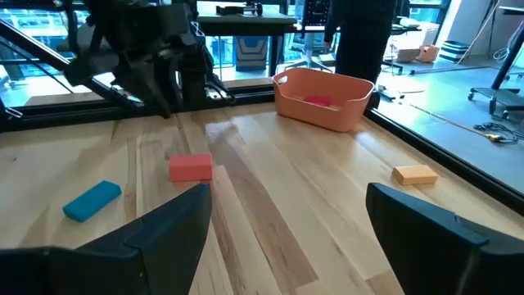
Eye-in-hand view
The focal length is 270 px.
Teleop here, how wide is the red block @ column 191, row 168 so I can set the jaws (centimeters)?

4.0

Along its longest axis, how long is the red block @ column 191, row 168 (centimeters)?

6.1

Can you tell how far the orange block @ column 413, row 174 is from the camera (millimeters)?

416

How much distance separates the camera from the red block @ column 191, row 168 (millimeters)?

387

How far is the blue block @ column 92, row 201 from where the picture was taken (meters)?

0.336

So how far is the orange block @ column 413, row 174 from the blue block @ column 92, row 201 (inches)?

18.1

